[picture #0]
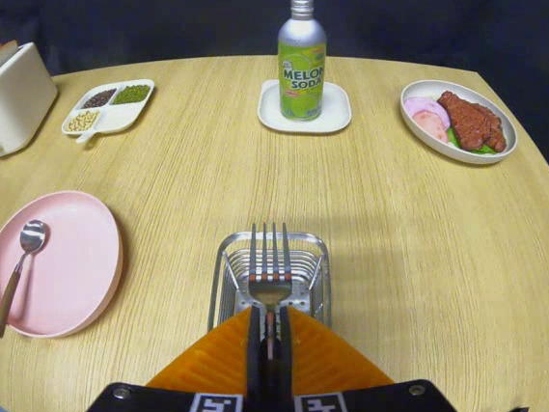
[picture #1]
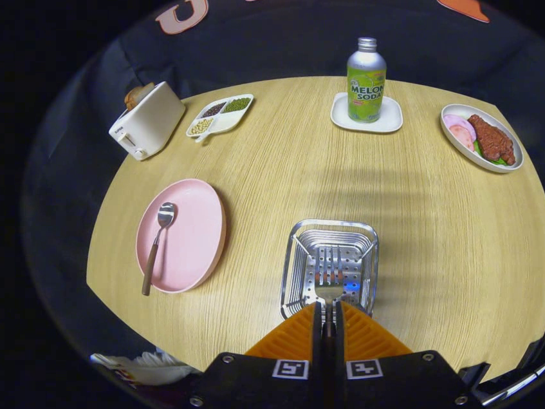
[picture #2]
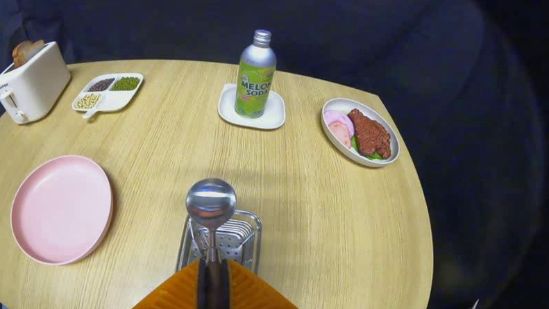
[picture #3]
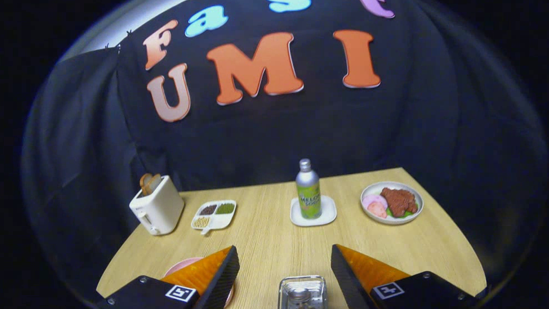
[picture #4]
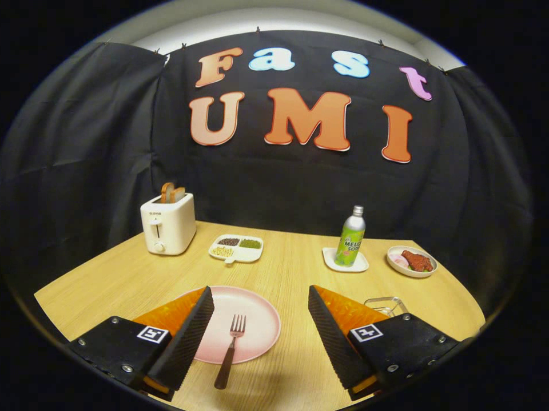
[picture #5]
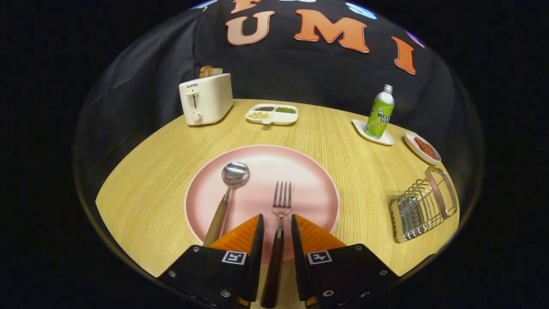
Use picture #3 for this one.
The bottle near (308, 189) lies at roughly 17.7 inches from the camera.
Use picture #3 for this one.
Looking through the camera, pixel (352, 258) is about 3.9 inches away.
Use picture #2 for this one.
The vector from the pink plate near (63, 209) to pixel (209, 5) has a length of 26.9 inches.
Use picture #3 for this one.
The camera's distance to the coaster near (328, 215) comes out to 19.3 inches.
